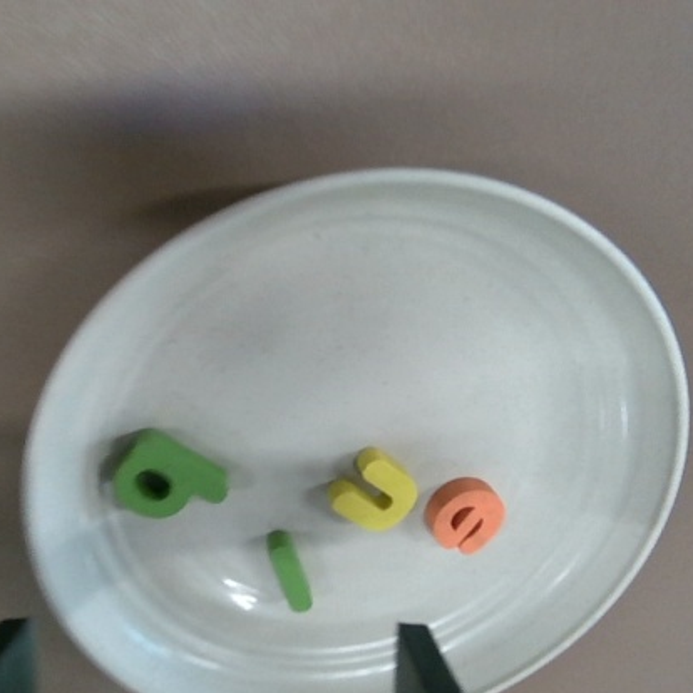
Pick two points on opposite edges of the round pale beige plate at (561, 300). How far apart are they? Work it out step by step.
Physical size ≈ 19.3 cm
Edge pixels: (34, 564), (677, 339)
Size in pixels = √((677 − 34)² + (564 − 339)²) = 681 px
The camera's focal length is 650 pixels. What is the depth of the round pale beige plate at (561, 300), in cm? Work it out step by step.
Depth = focal length × physical size ÷ size in pixels = 650 × 19.3 ÷ 681 = 18.4 cm
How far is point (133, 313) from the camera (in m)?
0.168
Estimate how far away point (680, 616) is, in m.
0.263
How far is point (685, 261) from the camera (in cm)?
19.6
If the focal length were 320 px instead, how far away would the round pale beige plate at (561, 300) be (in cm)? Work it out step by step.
Depth = focal length × physical size ÷ size in pixels = 320 × 19.3 ÷ 681 = 9.1 cm
